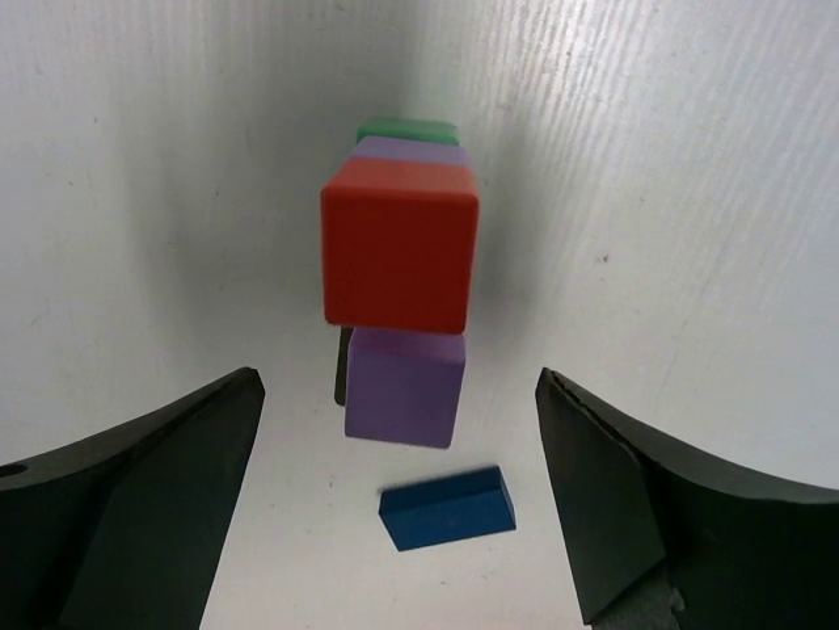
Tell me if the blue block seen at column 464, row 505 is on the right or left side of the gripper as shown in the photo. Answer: right
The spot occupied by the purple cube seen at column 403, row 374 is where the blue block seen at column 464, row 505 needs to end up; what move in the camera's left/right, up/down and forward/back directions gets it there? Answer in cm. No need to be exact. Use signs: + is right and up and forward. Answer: -3, 7, -10
